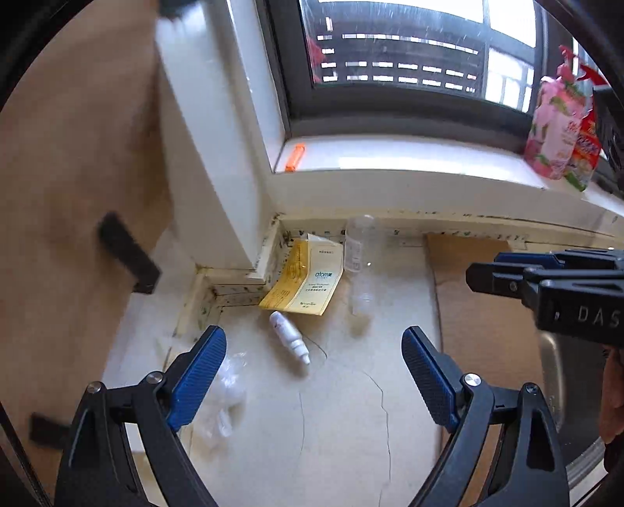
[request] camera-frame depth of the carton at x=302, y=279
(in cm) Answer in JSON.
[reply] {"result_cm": 29.8}
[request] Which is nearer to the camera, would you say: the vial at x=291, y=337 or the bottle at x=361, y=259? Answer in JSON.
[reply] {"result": "vial"}
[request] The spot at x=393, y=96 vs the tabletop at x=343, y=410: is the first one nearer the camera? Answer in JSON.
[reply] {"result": false}
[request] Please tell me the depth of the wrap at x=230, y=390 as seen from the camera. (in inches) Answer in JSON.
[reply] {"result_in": 9.7}
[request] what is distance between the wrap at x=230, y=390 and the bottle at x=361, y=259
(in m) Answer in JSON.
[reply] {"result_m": 0.241}
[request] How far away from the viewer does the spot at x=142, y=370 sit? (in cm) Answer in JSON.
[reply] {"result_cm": 19.9}
